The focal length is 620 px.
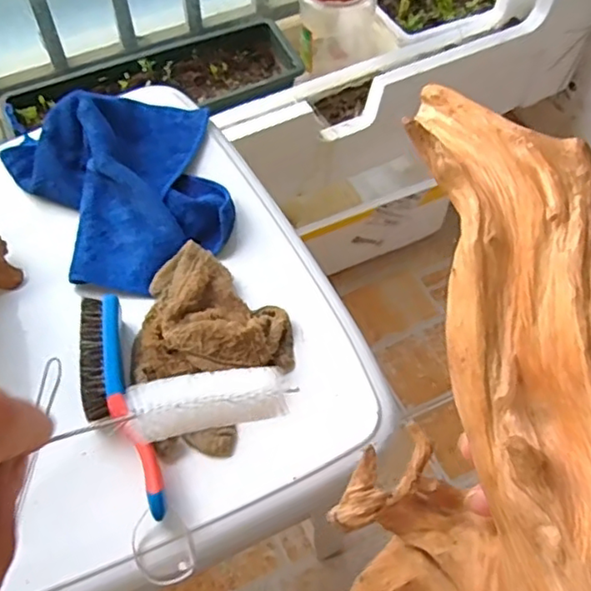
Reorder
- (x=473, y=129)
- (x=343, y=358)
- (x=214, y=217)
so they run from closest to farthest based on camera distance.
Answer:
(x=473, y=129), (x=343, y=358), (x=214, y=217)

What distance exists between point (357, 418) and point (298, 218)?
2.012 ft

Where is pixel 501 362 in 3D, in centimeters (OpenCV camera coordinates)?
(7.0, 2.3, 21.4)

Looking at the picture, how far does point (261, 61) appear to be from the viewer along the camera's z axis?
3.352 feet

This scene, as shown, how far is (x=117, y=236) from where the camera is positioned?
0.486m

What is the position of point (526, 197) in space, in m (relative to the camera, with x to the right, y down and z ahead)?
(0.081, -0.034, 0.222)

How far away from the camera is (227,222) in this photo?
48.6cm

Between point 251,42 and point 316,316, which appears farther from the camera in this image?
point 251,42

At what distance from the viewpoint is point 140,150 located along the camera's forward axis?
55.0 centimetres

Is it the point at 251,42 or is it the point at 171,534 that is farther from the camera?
the point at 251,42

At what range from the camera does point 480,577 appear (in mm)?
245

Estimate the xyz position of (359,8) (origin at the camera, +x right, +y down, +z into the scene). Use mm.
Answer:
(104, -465, 1015)

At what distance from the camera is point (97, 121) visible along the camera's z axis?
50.3 cm

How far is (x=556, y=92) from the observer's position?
998mm

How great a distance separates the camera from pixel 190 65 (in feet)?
3.255

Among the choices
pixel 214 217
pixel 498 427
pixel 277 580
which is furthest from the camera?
pixel 277 580

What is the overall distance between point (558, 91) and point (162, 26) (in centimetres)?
65.5

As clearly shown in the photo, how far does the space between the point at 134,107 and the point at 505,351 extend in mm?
458

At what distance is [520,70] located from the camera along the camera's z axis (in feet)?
3.170

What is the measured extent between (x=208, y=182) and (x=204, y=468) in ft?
0.795

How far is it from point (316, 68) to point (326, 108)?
0.571 ft

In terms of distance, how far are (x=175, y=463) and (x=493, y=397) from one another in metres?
0.248
